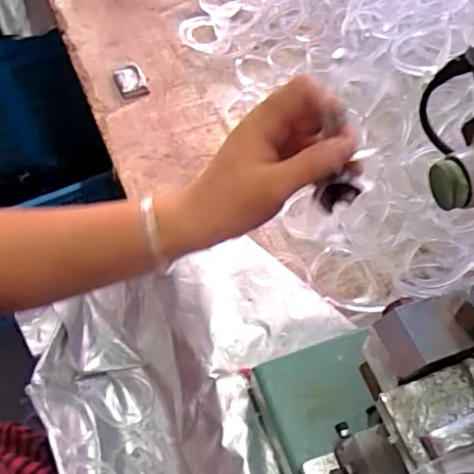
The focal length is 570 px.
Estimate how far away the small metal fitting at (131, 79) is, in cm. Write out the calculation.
Edge pixels: (123, 65), (137, 97)
Actual size ≈ 3.9 cm
Size in pixels = sqrt((137 - 123)^2 + (97 - 65)^2) = 35 px
Distance = focal length * actual size / size in pixels = 570 * 3.9 / 35 = 63.5 cm
